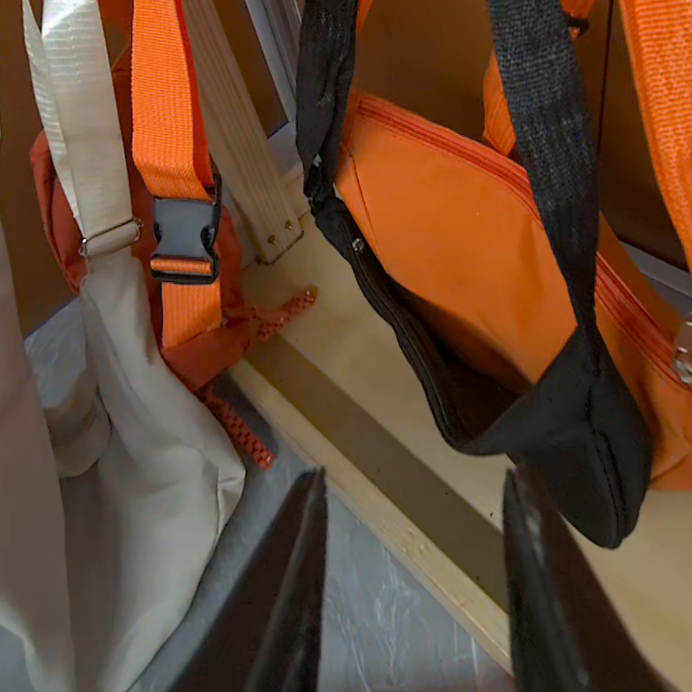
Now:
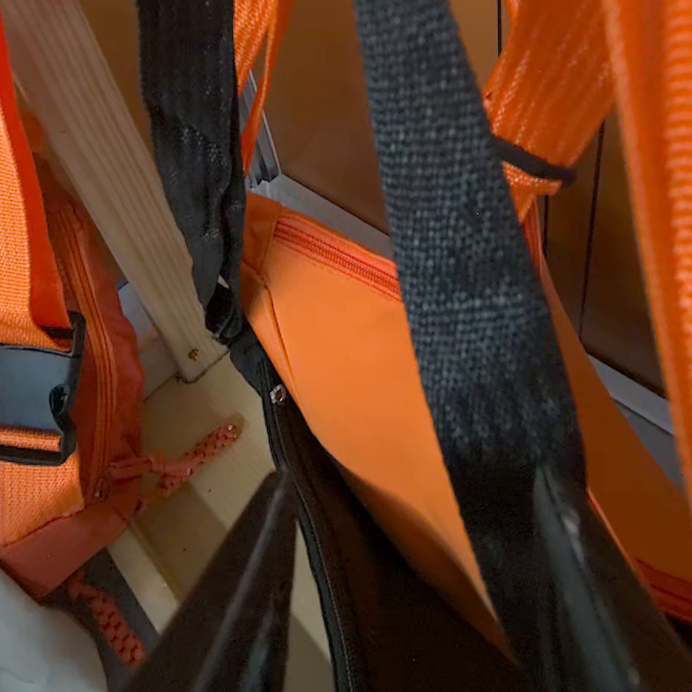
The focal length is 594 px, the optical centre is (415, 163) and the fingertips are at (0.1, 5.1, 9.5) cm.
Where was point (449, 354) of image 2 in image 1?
[524, 91]
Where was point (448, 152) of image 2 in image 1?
out of view
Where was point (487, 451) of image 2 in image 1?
[543, 143]
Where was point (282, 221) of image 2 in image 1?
[365, 102]
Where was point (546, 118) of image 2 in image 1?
out of view
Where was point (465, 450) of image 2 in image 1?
[532, 145]
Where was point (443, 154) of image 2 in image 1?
out of view
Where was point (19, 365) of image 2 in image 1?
[177, 212]
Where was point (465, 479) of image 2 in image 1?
[534, 162]
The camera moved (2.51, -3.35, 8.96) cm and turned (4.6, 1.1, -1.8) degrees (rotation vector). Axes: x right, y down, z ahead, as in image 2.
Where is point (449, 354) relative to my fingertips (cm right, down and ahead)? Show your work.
Same point in image 1: (524, 91)
Lens distortion: small, but non-square pixels can throw off triangulation
Depth ~ 9.3 cm
Right of the camera ~ 0.5 cm
Down from the camera ~ 2.8 cm
From the fingertips = (right, down, depth) - fingertips = (0.5, 2.8, 9.3) - (0.1, 5.1, 9.5) = (0.4, -2.3, -0.2) cm
Between the fingers? no
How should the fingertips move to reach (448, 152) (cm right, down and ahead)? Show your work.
Same point in image 1: out of view, so can't triangulate
Depth ~ 8.3 cm
Right of the camera = (x - centre x) * depth / focal length = (448 - 415) * 8.3 / 594 = 0.5 cm
Down from the camera = (y - centre y) * depth / focal length = (152 - 163) * 8.3 / 594 = -0.2 cm
From the fingertips = (right, down, depth) - fingertips = (0.5, -0.2, 8.3) - (0.1, 5.1, 9.5) = (0.4, -5.3, -1.2) cm
Between the fingers? no
